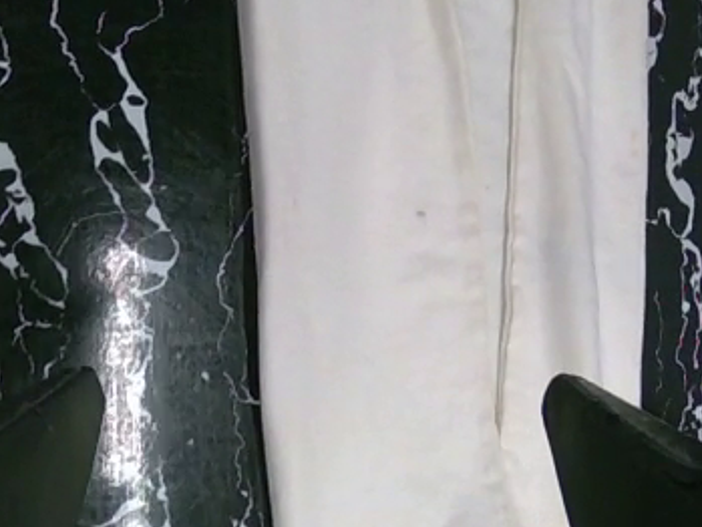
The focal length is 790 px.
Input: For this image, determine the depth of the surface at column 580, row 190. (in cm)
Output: 43.0
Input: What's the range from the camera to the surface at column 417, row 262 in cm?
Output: 39.0
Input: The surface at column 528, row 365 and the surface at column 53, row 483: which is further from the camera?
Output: surface at column 528, row 365
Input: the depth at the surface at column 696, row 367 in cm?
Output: 49.3
